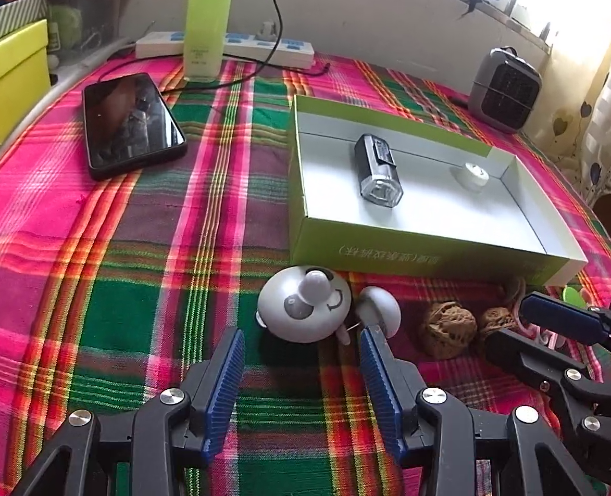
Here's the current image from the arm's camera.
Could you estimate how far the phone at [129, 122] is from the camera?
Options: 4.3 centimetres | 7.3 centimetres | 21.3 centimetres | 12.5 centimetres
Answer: 21.3 centimetres
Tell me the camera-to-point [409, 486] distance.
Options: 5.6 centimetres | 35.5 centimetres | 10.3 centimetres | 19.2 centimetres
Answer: 10.3 centimetres
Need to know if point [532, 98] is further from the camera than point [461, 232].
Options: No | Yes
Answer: Yes
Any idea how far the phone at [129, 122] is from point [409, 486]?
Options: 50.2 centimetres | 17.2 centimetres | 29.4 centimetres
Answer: 29.4 centimetres
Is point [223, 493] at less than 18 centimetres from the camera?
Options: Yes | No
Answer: Yes
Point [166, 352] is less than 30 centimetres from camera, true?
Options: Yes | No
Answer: Yes
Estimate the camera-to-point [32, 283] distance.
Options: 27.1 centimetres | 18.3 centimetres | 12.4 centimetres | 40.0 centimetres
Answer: 12.4 centimetres
